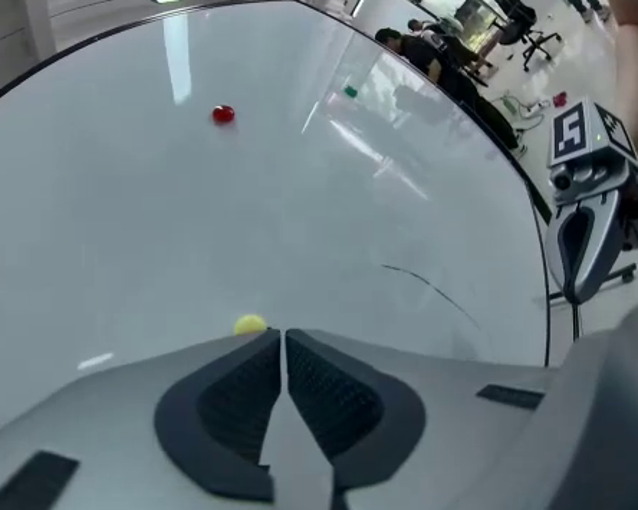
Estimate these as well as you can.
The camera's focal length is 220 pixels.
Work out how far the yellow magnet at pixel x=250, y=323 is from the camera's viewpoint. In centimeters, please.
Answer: Approximately 14 cm.
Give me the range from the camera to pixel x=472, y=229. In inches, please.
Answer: Approximately 11 in.
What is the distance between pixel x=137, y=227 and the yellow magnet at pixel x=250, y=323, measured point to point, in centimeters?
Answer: Approximately 11 cm.
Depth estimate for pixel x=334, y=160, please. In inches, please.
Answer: Approximately 8 in.
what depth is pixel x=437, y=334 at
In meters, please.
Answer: Approximately 0.21 m.
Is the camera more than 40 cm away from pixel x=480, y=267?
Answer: No.
